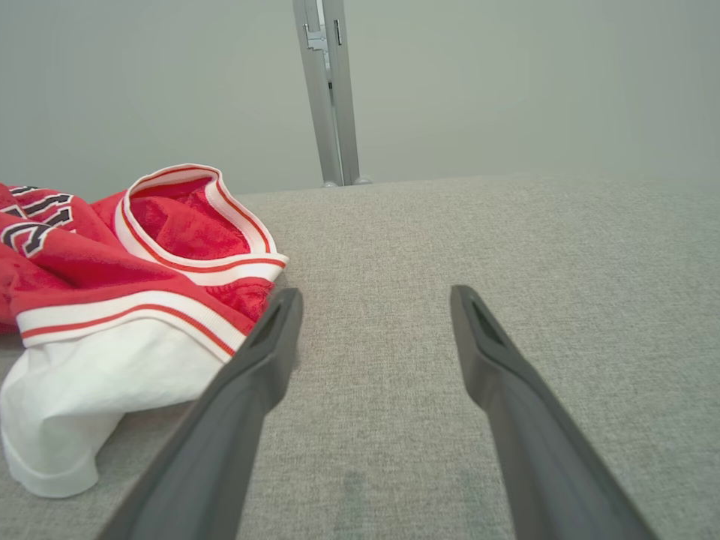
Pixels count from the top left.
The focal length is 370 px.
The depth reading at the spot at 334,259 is 278 millimetres.
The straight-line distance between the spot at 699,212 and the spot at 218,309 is 383 millimetres.
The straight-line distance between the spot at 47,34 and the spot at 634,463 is 883 millimetres.
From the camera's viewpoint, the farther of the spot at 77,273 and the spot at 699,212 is the spot at 699,212.
